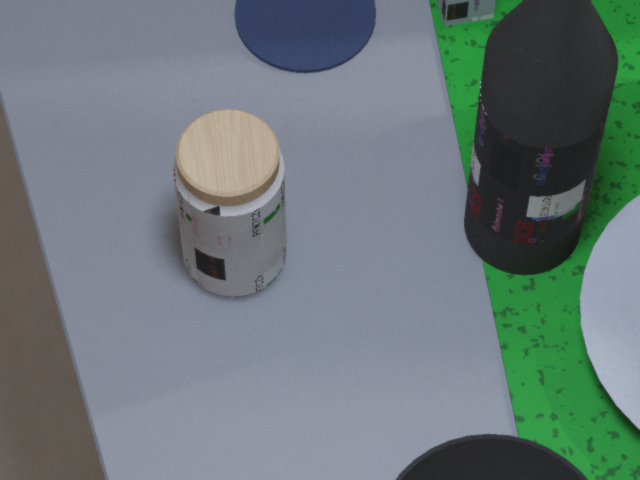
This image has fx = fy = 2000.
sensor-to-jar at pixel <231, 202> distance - 3.8 feet
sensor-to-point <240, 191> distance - 3.8 feet
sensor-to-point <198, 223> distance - 3.9 feet
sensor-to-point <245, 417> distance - 4.0 feet
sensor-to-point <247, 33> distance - 4.5 feet
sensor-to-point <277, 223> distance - 4.0 feet
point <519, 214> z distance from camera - 4.0 feet
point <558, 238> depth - 4.1 feet
